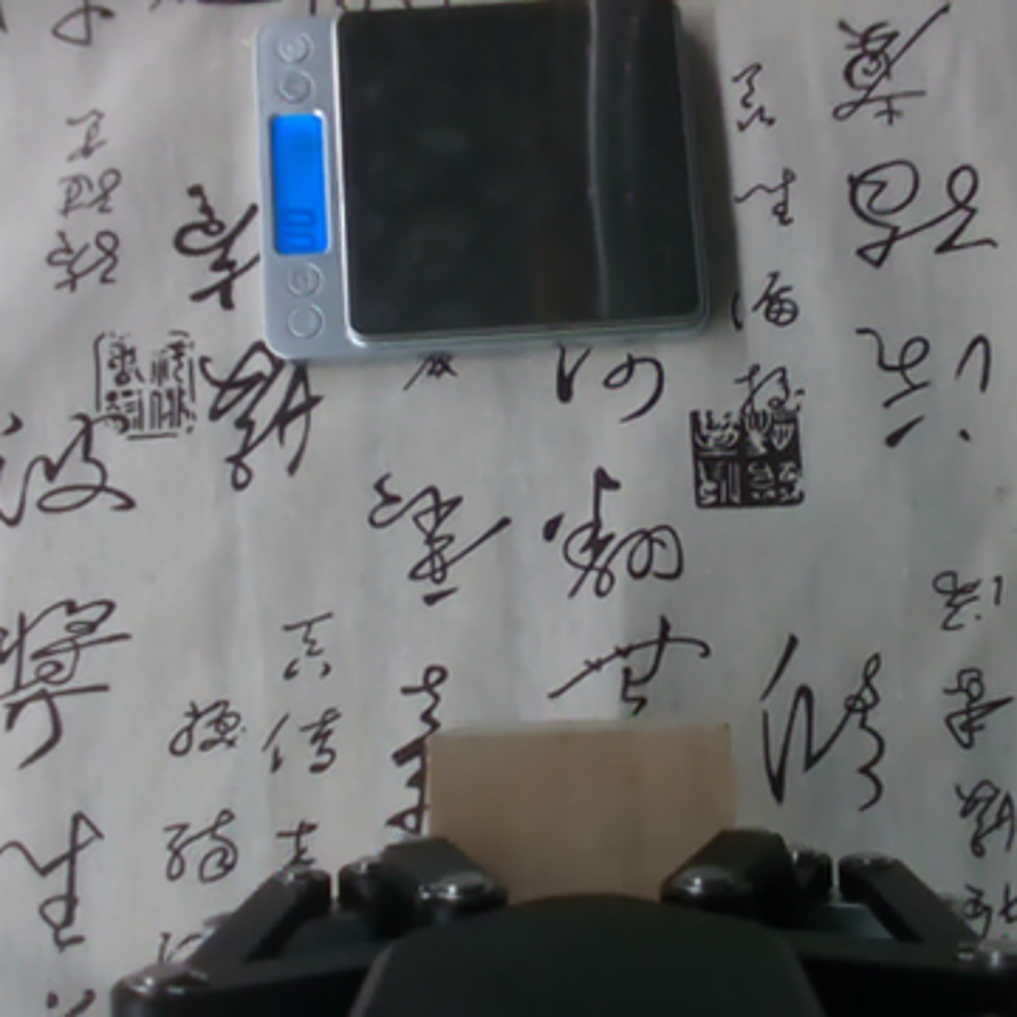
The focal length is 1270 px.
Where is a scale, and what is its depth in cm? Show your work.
Pixel: (501, 165)
Opposite edges: (267, 191), (696, 160)
Apparent size = sqrt((696 - 267)^2 + (191 - 160)^2) = 430 px
True size ≈ 12.1 cm
Distance from the camera = focal length * true size / apparent size = 1270 * 12.1 / 430 = 35.7 cm
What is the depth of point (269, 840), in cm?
33.9
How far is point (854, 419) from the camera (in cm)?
35.8
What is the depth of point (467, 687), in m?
0.345
